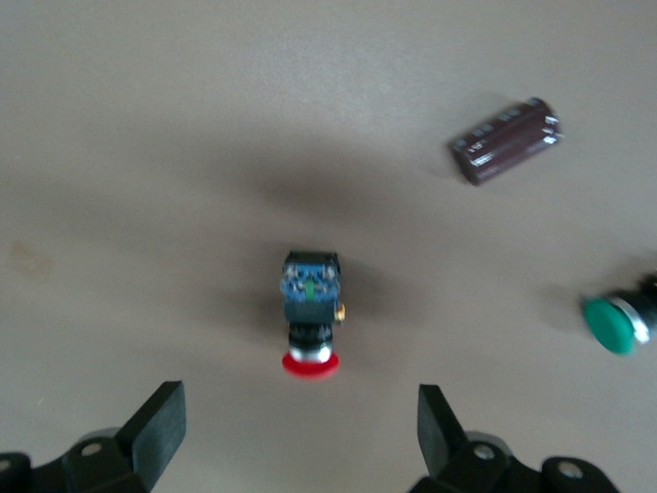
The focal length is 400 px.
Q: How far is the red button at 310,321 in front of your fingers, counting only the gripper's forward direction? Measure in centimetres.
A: approximately 8.5 centimetres
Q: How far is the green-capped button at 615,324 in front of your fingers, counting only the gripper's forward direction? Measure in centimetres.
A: approximately 8.6 centimetres
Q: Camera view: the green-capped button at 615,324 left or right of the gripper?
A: right
